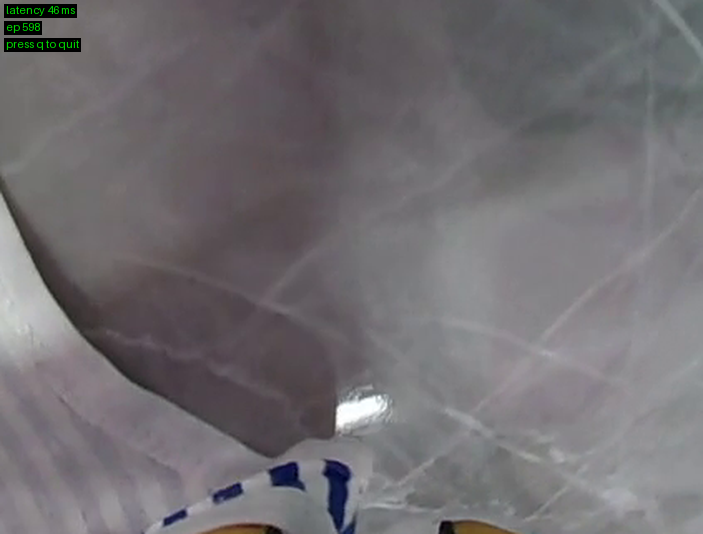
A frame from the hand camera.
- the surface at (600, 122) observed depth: 5.1 inches
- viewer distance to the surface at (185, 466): 5.3 inches
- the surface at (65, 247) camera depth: 4.5 inches
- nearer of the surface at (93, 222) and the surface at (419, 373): The surface at (93, 222)
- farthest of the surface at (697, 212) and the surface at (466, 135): The surface at (697, 212)
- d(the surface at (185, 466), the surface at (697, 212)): 4.9 inches
